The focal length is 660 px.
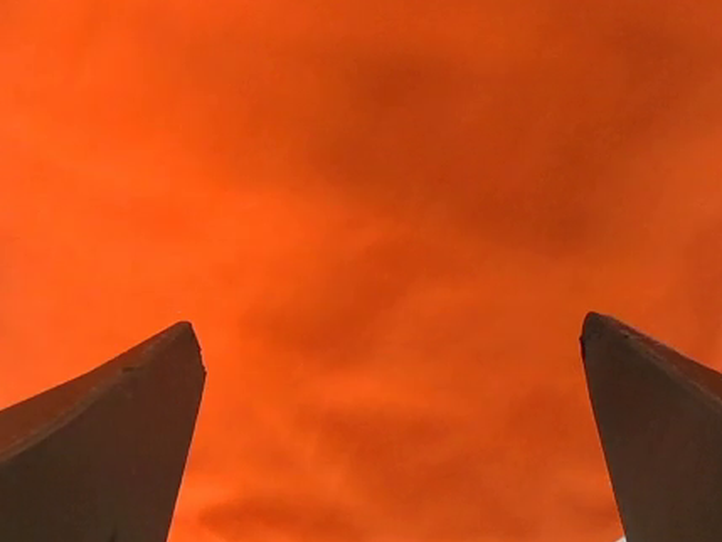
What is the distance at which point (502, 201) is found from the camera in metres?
0.20

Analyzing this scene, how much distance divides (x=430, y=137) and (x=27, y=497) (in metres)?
0.15

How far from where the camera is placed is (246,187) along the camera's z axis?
219 mm

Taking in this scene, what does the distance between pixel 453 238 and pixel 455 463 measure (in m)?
0.09

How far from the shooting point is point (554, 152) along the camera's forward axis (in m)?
0.19

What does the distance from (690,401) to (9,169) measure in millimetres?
234

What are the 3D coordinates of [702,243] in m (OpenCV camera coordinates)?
(0.100, -0.008, 0.185)

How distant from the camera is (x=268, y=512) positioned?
260mm

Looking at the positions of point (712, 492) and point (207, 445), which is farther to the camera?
point (207, 445)

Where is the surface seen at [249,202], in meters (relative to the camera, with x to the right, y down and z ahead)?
(-0.037, -0.023, 0.221)

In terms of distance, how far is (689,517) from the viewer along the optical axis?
0.10 metres

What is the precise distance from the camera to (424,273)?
212mm

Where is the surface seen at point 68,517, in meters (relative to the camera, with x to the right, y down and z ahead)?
(-0.040, 0.033, 0.092)

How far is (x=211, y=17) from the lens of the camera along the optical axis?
20.2 cm

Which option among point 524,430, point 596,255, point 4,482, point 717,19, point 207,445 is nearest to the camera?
point 4,482

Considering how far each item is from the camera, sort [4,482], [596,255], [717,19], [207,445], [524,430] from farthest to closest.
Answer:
[207,445] → [524,430] → [596,255] → [717,19] → [4,482]

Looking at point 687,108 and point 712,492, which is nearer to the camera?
point 712,492

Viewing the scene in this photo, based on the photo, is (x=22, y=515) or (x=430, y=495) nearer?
(x=22, y=515)

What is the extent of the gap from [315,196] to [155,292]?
0.244 ft

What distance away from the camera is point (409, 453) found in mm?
240

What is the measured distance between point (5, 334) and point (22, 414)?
19.7cm

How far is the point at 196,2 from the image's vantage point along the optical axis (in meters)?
0.20

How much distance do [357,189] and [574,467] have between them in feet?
0.39
